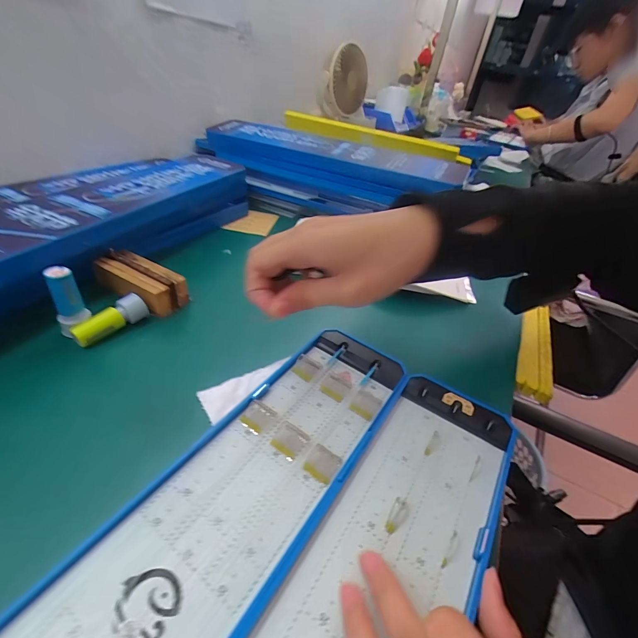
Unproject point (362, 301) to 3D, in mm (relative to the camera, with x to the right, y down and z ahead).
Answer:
(27, -11, 207)

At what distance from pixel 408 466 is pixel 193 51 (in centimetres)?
72.7

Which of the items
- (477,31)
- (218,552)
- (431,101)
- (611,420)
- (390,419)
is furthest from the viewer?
(477,31)

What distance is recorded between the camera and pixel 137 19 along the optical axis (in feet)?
1.646

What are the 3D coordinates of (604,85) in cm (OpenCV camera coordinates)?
(105.0, -85.8, 121.9)

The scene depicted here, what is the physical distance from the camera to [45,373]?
269 millimetres

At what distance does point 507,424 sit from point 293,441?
0.540 feet

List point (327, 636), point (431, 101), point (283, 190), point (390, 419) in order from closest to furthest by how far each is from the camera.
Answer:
point (327, 636), point (390, 419), point (283, 190), point (431, 101)

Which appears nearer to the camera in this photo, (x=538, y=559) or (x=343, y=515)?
(x=343, y=515)

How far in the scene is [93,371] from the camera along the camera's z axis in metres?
0.295

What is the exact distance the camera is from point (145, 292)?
0.312 m

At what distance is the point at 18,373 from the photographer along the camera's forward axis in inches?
10.11

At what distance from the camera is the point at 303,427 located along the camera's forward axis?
242 mm

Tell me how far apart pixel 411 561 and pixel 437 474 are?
0.189ft

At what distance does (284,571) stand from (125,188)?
41.1cm

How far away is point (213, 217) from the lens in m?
0.480

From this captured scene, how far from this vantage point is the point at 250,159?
22.69 inches

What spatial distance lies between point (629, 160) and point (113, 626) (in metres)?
2.149

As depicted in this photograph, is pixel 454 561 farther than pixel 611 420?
No

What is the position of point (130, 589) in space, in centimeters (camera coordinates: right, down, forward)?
(-9.2, 13.1, 16.1)

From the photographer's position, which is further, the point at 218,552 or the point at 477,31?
the point at 477,31

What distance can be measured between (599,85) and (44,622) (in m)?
1.902

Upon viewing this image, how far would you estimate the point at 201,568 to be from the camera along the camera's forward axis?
6.71 inches
